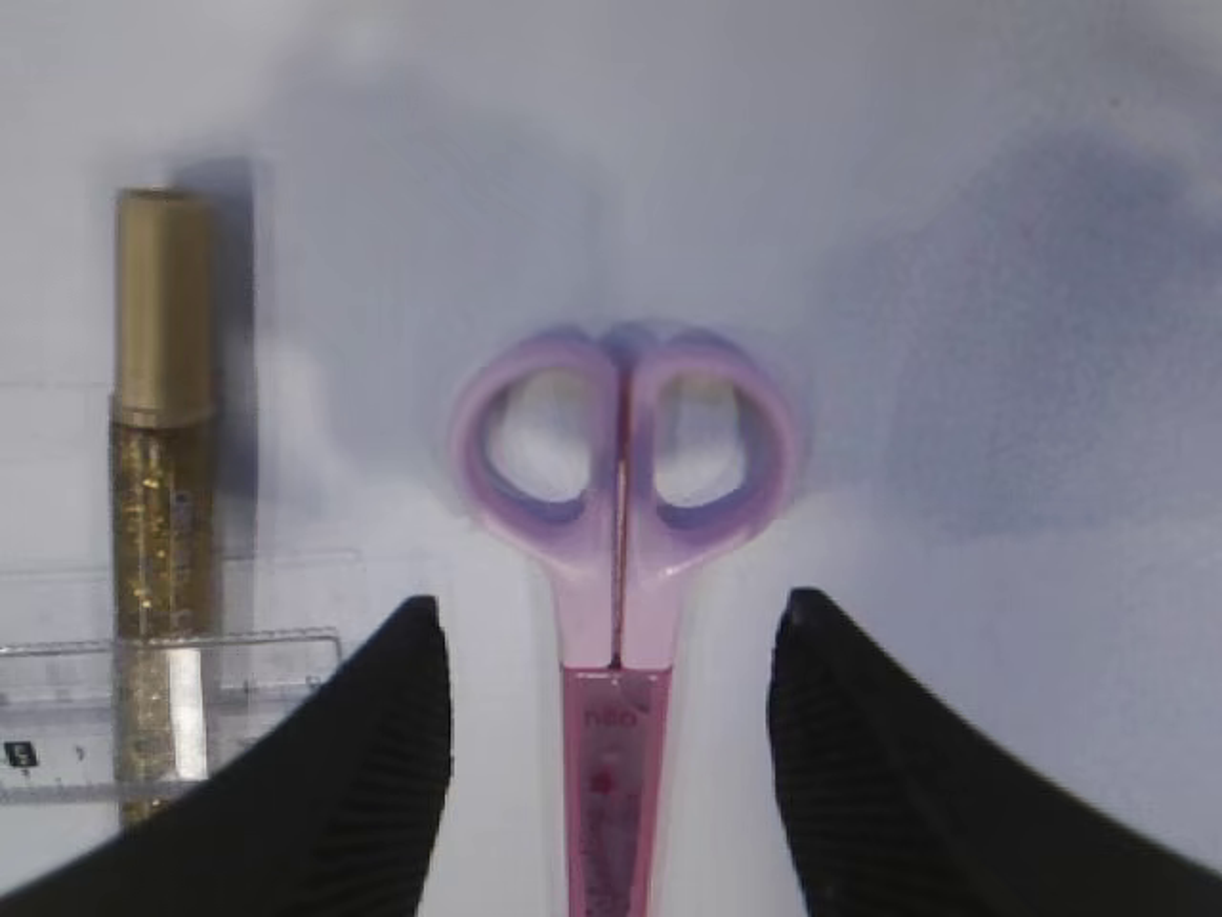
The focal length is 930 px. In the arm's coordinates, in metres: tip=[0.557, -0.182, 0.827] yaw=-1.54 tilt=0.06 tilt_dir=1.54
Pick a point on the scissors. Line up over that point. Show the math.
Scissors: pixel (617, 549)
Where the gripper would land: (614, 502)
Offset right in the picture: about 0.001 m
Offset up in the picture: about -0.009 m
Picture right, in the arm's axes = (cos(yaw), sin(yaw)) = (cos(-1.54), sin(-1.54)) = (0.031, -1.000)
Picture up, in the arm's axes = (-sin(yaw), cos(yaw)) = (1.000, 0.031)
Move = offset right * picture right + offset up * picture up = 0.001 * (0.031, -1.000) + (-0.009) * (1.000, 0.031) = (-0.009, -0.001) m
Target = tip + move = (0.557, -0.182) + (-0.009, -0.001) = (0.548, -0.183) m
Length of the move = sqrt((-0.009)^2 + (-0.001)^2) = 0.009 m
Already lined up (within 0.02 m)? 0.009 < 0.02, so yes
